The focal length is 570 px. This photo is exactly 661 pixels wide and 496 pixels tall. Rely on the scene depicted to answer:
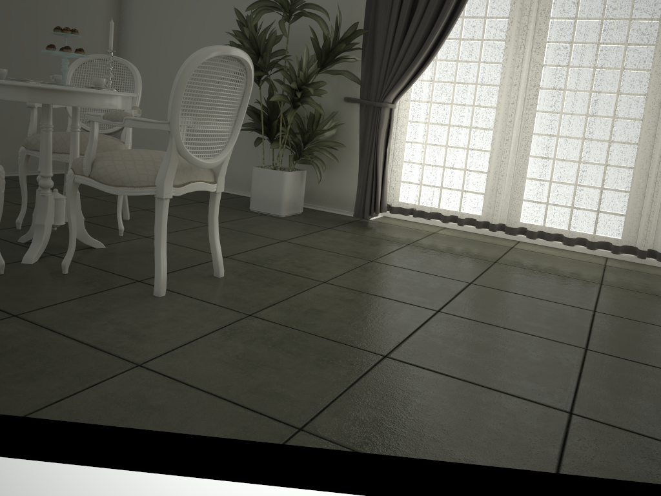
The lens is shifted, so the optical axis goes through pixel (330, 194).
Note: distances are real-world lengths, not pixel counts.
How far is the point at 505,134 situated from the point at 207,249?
88.1 inches

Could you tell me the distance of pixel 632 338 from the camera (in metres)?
2.46

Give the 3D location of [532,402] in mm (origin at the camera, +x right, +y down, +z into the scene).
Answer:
(634, 651, 1784)

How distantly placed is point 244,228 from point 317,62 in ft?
4.60

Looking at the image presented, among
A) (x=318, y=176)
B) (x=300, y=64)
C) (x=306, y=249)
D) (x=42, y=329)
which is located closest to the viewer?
(x=42, y=329)

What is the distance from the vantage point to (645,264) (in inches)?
157

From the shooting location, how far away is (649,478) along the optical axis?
144 cm

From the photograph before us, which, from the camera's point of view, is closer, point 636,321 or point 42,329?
point 42,329

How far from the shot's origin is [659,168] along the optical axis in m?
3.61

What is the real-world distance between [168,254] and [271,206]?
1457 millimetres

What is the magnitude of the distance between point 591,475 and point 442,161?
3.07 metres

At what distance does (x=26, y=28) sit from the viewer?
4.99m

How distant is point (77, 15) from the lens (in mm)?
5418

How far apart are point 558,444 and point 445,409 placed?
0.31 meters

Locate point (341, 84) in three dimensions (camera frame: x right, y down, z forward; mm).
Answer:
(94, -909, 4721)

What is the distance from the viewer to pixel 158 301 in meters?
2.33

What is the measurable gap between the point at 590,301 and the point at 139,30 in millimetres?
4829

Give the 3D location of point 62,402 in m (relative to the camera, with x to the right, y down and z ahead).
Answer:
(-0.71, 0.55, 1.51)

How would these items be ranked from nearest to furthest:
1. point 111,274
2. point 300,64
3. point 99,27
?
point 111,274 → point 300,64 → point 99,27

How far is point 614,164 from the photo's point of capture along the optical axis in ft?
12.4

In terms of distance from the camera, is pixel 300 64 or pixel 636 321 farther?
pixel 300 64

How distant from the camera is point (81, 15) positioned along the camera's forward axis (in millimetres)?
5448

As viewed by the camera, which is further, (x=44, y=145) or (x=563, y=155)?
(x=563, y=155)
